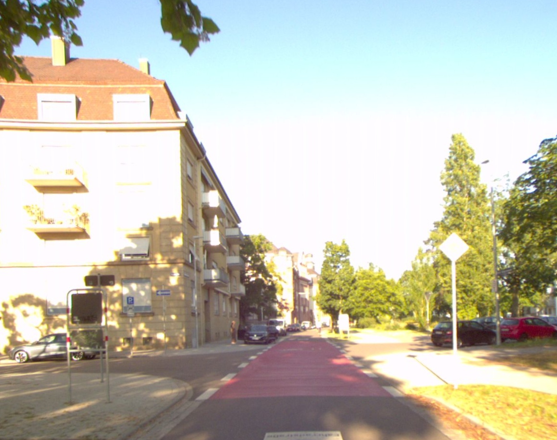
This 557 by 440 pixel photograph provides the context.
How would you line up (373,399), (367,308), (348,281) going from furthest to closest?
(367,308)
(348,281)
(373,399)

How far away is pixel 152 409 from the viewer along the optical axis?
319 inches

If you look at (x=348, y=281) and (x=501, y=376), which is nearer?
(x=501, y=376)

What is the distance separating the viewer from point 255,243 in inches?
2257

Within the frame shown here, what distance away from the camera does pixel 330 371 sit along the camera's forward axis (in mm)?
13027

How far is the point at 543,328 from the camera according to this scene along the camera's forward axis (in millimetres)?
23716

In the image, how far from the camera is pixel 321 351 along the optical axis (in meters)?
20.7

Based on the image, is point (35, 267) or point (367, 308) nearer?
point (35, 267)

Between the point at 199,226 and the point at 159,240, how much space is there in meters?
5.27

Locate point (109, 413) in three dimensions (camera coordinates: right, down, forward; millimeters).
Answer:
(-3147, 3534, 7646)

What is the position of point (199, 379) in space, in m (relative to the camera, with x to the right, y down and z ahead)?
(-2.36, 4.67, 12.40)

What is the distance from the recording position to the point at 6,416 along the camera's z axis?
7537 mm

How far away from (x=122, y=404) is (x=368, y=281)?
70311mm

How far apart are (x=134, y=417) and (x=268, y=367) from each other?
320 inches

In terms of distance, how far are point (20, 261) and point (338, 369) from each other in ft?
73.5

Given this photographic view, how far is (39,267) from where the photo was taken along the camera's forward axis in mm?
27272

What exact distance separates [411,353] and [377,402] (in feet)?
36.5

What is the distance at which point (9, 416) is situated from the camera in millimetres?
7589

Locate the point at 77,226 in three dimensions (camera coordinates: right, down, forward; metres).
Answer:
(-12.24, 0.51, 27.97)

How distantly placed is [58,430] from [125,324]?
2139cm

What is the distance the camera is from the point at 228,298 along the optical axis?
4400cm

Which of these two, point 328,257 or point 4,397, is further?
point 328,257

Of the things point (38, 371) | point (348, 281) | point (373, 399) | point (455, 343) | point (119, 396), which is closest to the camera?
point (373, 399)
